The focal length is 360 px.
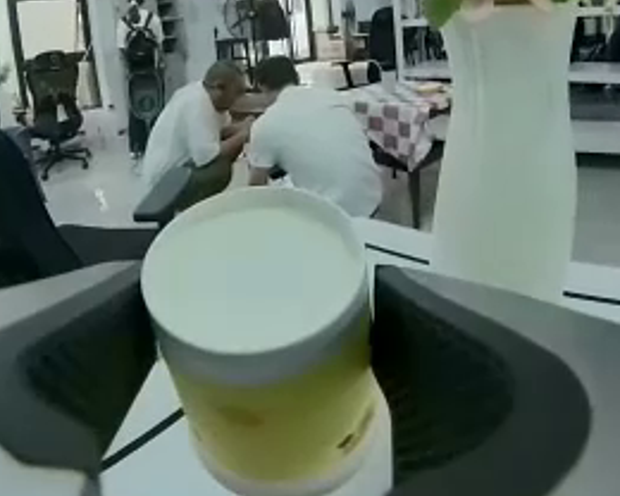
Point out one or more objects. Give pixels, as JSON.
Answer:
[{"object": "yellow cup", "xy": [261, 344]}]

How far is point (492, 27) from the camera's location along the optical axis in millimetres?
142

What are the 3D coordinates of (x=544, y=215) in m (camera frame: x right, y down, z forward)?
(0.130, -0.009, 0.191)

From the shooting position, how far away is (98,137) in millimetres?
3561

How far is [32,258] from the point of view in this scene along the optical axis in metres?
0.538

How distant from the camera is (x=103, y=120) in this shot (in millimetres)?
3515

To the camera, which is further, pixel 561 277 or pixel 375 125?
pixel 375 125

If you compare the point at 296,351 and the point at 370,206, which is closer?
the point at 296,351

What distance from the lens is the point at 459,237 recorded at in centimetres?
22.2

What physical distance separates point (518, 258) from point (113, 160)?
3.635m

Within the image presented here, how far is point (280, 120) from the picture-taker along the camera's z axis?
123.8 cm

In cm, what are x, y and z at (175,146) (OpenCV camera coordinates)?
(-67.7, -47.5, 169.3)

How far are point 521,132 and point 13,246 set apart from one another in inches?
27.16

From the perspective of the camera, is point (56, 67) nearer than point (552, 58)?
No

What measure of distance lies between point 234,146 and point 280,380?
73.54 inches

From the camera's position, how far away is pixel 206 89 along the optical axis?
167.1 centimetres

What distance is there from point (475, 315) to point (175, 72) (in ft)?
15.528

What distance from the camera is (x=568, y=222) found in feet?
0.656
